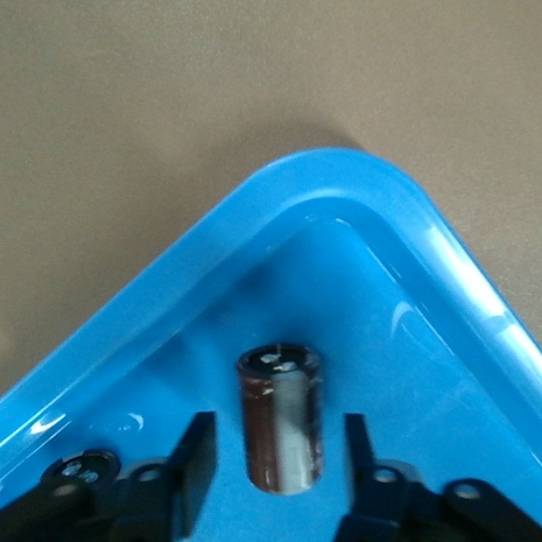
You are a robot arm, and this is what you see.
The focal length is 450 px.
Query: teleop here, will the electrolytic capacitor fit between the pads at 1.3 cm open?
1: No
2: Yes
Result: 1
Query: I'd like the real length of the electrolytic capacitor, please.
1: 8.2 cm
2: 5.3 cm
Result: 2
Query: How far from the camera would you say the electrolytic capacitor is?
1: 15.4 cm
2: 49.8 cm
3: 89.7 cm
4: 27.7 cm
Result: 1
